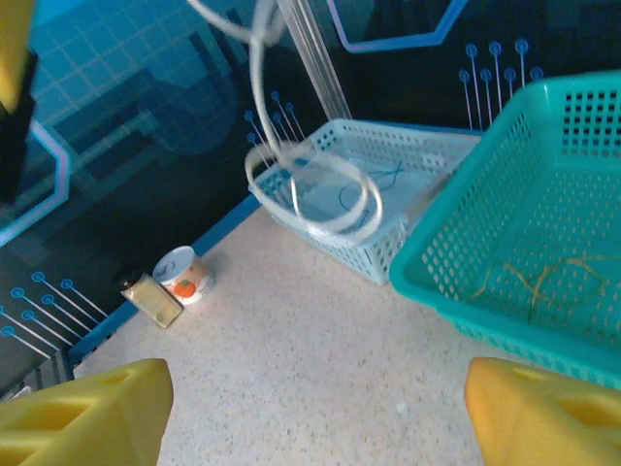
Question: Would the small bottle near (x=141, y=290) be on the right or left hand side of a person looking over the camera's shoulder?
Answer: left

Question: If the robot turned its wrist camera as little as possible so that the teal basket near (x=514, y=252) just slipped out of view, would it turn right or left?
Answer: left

